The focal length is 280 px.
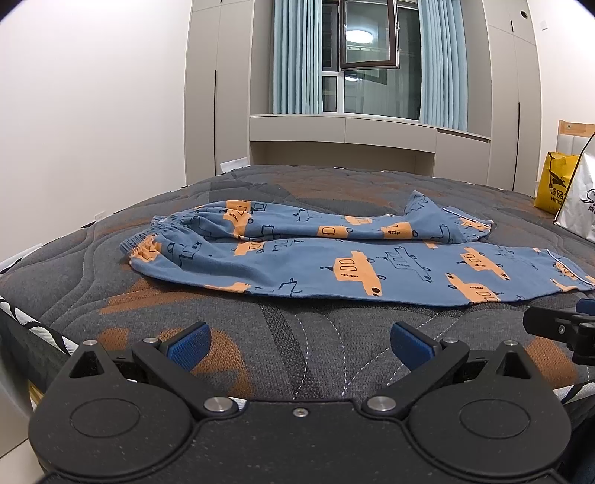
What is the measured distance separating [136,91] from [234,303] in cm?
179.2

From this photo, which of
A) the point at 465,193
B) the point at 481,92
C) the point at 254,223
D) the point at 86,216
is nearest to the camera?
the point at 254,223

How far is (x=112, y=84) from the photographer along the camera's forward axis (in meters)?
1.064

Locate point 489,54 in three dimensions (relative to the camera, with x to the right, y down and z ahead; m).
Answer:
(1.460, -1.575, 1.339)

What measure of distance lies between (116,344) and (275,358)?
119 mm

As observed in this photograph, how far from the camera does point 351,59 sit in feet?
7.019

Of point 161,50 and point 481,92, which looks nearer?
point 161,50

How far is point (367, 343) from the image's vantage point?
183mm

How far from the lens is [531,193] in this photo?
5.467 feet

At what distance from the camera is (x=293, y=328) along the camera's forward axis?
7.76 inches

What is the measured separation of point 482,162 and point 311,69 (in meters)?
1.610

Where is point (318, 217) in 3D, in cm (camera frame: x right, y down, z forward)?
(2.4, -5.9, 41.9)

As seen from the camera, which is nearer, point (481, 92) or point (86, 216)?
point (86, 216)

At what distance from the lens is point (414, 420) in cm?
5.3

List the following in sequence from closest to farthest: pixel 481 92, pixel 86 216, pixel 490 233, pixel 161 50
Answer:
pixel 490 233, pixel 86 216, pixel 161 50, pixel 481 92

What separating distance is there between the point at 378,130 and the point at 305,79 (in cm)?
86.7

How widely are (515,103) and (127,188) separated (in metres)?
2.878

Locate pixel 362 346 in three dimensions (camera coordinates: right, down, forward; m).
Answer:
(0.041, 0.062, 0.181)

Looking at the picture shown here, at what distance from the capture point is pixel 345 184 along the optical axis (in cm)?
90.1

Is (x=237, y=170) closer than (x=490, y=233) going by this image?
No

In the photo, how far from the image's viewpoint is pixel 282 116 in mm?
1806

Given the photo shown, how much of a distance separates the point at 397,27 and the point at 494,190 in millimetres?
1674

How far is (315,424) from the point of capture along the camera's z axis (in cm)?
5.4
